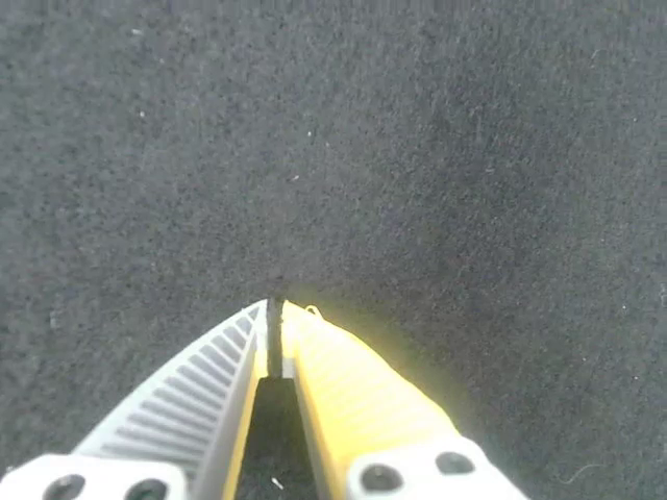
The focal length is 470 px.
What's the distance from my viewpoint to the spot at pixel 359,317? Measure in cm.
15.0 centimeters

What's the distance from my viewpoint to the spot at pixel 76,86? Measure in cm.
11.8 centimeters

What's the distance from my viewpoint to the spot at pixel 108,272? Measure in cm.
12.1 centimeters

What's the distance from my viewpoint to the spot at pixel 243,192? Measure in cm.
13.5 centimeters

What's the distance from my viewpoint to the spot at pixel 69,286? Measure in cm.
11.7 centimeters

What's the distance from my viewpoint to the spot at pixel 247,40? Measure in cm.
13.4 centimeters

